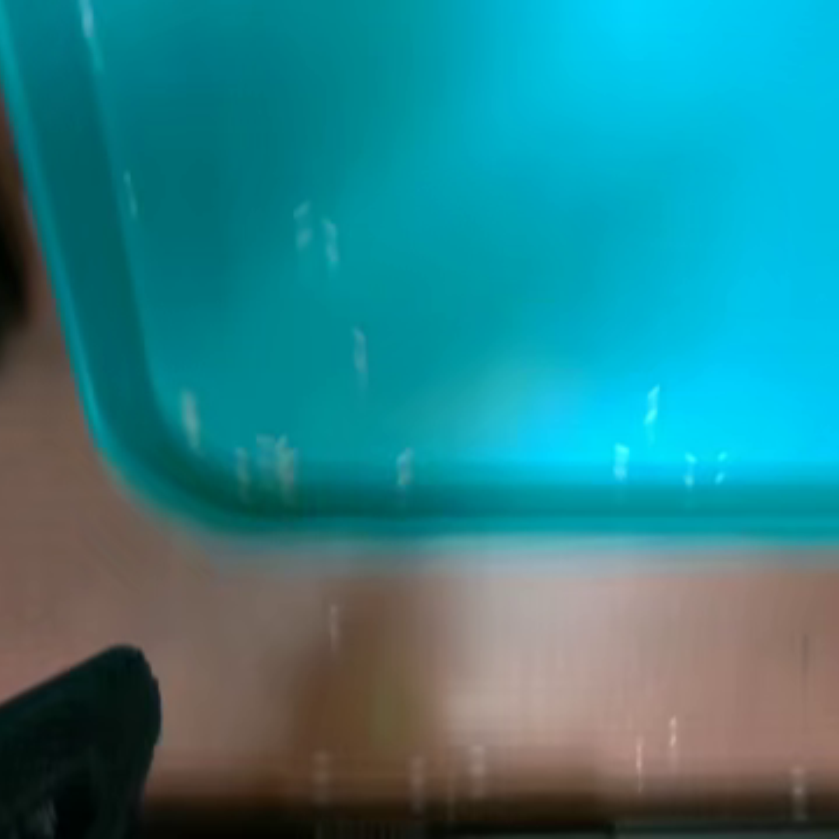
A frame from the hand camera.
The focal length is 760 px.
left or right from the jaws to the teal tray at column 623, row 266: right
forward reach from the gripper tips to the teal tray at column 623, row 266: 0.140 metres
